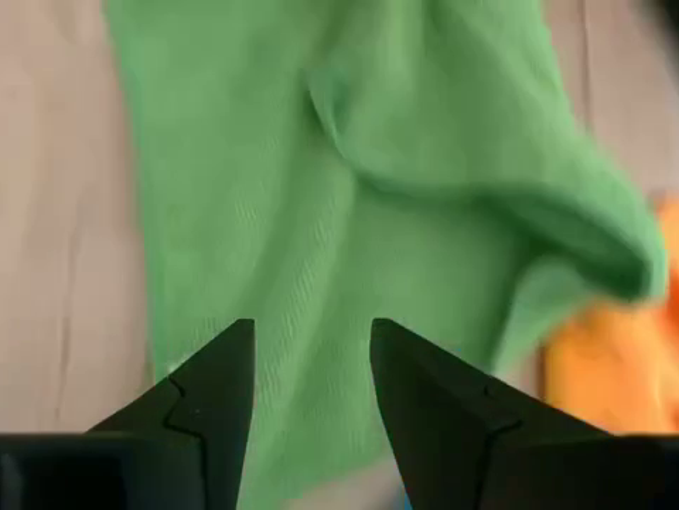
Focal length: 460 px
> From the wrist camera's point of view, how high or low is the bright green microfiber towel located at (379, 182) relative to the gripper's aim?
Around 0.020 m up, I think.
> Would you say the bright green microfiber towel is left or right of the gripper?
Hmm, right.
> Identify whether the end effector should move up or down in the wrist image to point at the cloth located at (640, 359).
Shift down, then it points at the cloth located at (640, 359).
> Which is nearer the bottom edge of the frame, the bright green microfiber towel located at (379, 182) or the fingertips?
The fingertips are closer to the bottom edge than the bright green microfiber towel located at (379, 182).
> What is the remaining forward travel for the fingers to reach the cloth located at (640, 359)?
Around 0.048 m to go.
